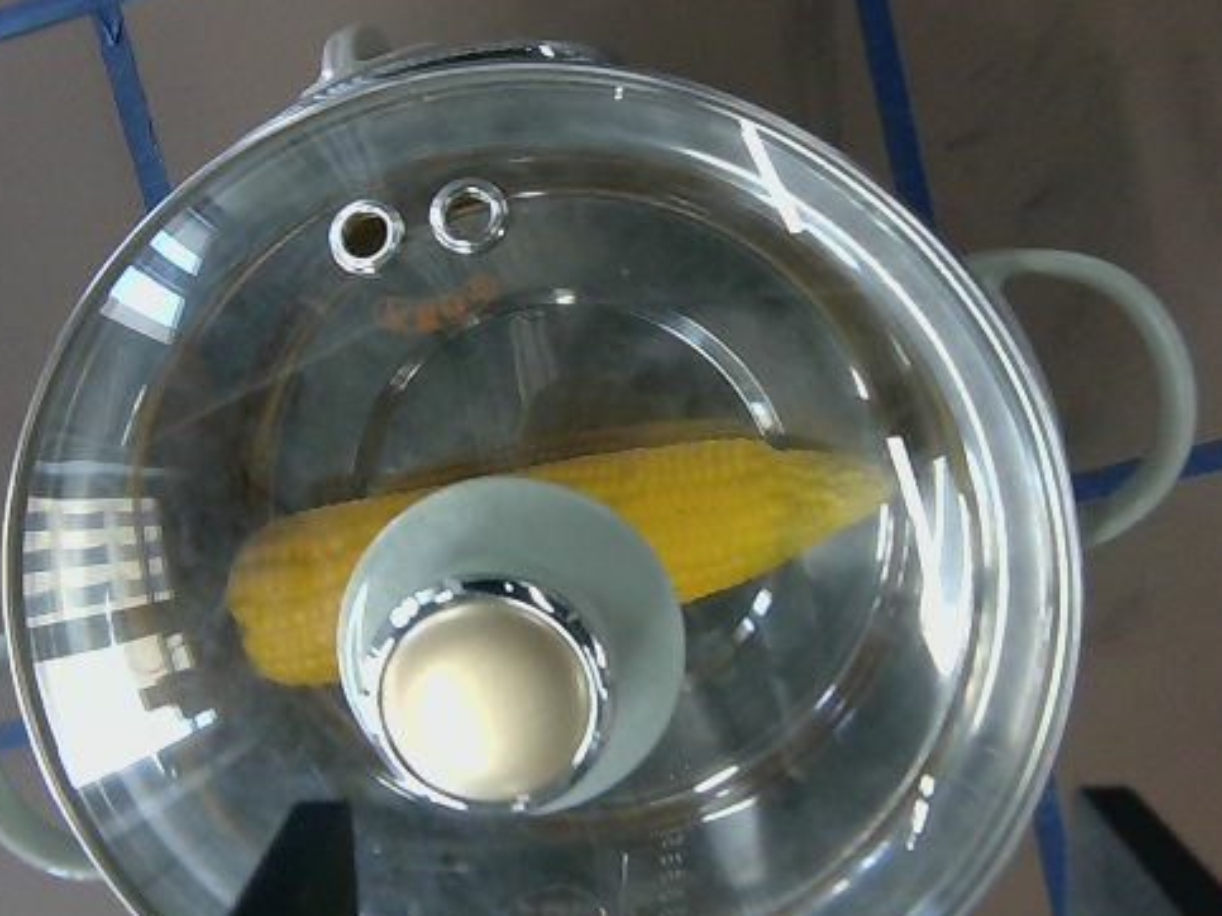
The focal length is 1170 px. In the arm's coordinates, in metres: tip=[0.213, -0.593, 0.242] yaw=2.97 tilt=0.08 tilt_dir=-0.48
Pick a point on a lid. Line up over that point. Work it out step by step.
Lid: pixel (793, 396)
Where the gripper would land: (705, 571)
Error right in the image: about 0.025 m
Error up in the image: about 0.043 m
Image right, in the arm's axes = (cos(yaw), sin(yaw)) = (cos(2.97), sin(2.97)) = (-0.985, 0.171)
Image up, in the arm's axes = (-sin(yaw), cos(yaw)) = (-0.171, -0.985)
Move = error right * image right + error up * image up = 0.025 * (-0.985, 0.171) + 0.043 * (-0.171, -0.985) = (-0.032, -0.038) m
Target = tip + move = (0.213, -0.593) + (-0.032, -0.038) = (0.181, -0.631) m
Length of the move = sqrt((-0.032)^2 + (-0.038)^2) = 0.050 m
Lined up before the move (within 0.02 m)? 0.050 >= 0.02, so no
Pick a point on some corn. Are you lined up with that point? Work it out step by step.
Corn: pixel (724, 509)
Where the gripper would land: (705, 571)
Error right in the image: about 0.005 m
Error up in the image: about 0.015 m
Image right, in the arm's axes = (cos(yaw), sin(yaw)) = (cos(2.97), sin(2.97)) = (-0.985, 0.171)
Image up, in the arm's axes = (-sin(yaw), cos(yaw)) = (-0.171, -0.985)
Move = error right * image right + error up * image up = 0.005 * (-0.985, 0.171) + 0.015 * (-0.171, -0.985) = (-0.007, -0.014) m
Target = tip + move = (0.213, -0.593) + (-0.007, -0.014) = (0.206, -0.607) m
Length of the move = sqrt((-0.007)^2 + (-0.014)^2) = 0.016 m
Lined up (within 0.02 m)? 0.016 < 0.02, so yes
